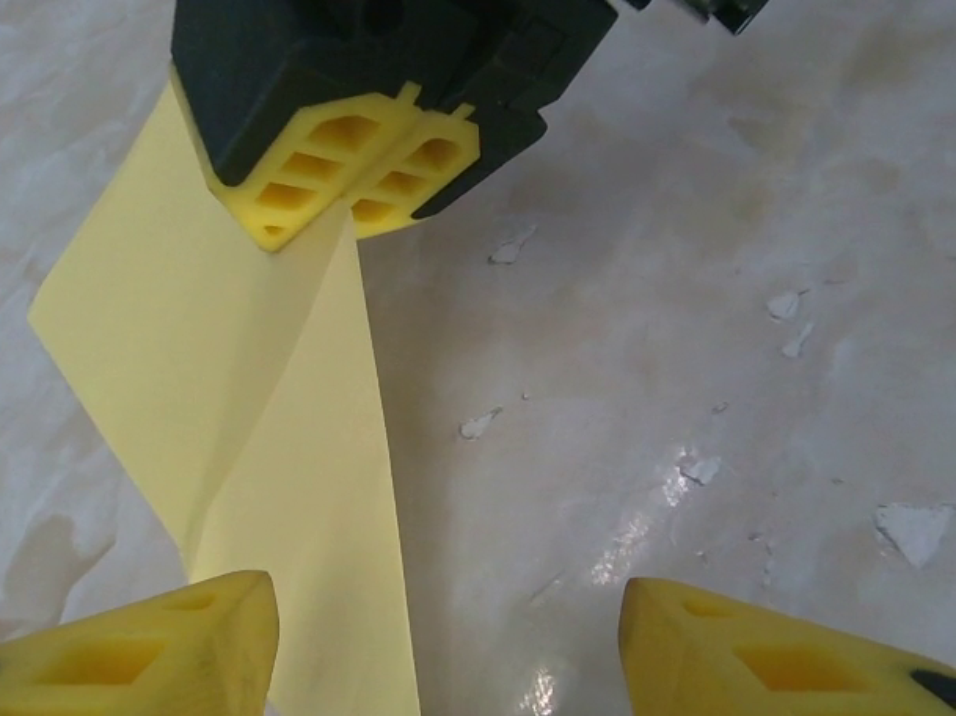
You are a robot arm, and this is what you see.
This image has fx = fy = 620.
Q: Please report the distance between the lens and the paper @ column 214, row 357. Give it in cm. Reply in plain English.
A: I'd say 16.0 centimeters.
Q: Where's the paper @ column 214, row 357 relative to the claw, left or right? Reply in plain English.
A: Left, as far as I can tell.
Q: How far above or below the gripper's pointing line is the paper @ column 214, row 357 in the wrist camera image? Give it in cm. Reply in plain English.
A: A correction of 0.8 centimeters up.
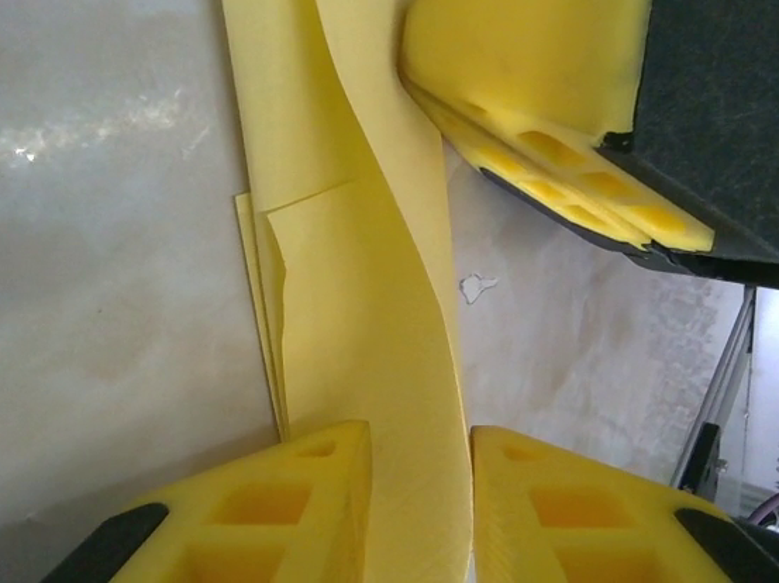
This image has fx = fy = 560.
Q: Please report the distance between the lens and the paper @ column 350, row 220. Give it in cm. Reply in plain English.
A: I'd say 9.2 centimeters.
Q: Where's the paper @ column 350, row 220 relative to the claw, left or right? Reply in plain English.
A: Left, as far as I can tell.
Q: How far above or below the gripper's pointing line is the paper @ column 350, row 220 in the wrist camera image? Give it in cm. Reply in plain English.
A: A correction of 3.6 centimeters up.
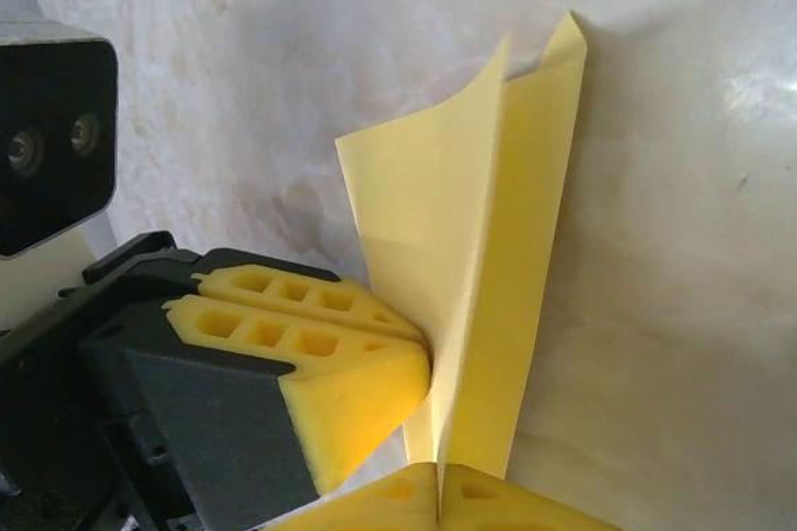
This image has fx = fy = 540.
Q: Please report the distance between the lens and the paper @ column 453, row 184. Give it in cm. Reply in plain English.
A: I'd say 10.9 centimeters.
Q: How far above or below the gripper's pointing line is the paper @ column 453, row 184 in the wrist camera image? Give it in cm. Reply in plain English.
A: A correction of 4.4 centimeters up.
